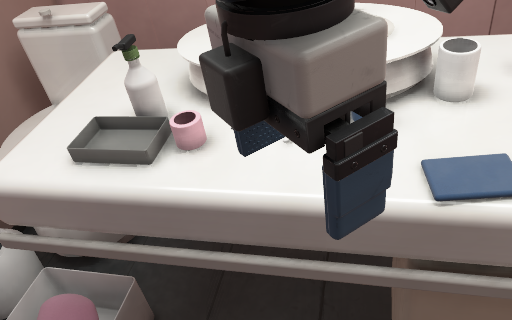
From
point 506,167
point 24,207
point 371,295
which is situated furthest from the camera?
point 371,295

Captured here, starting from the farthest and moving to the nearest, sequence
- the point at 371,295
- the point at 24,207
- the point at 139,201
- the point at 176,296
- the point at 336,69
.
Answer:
the point at 176,296 → the point at 371,295 → the point at 24,207 → the point at 139,201 → the point at 336,69

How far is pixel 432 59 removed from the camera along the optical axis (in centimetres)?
89.0

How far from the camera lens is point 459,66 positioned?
766 millimetres

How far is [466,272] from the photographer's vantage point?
0.72 m

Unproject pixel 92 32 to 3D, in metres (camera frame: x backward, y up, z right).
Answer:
(-1.567, 0.460, -0.590)

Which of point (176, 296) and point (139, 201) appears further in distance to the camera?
point (176, 296)

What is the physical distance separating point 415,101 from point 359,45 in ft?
2.26

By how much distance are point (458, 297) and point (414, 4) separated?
1.37 m

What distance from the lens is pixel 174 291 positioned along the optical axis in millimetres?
1604

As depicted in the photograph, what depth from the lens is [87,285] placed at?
4.940ft

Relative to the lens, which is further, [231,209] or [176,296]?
[176,296]

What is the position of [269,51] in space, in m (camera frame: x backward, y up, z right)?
(-0.202, 0.051, 0.006)

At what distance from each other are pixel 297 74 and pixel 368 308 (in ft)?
4.60

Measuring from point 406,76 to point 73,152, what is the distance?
0.65 metres

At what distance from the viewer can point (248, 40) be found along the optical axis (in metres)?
0.22

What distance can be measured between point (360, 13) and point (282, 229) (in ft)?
1.76

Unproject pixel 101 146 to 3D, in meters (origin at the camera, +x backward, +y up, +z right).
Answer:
(-0.866, 0.027, -0.308)

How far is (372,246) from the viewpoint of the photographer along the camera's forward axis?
69.1 centimetres

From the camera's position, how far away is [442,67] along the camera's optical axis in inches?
31.00

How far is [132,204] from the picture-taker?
0.76 meters

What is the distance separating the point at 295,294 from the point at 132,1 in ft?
4.97
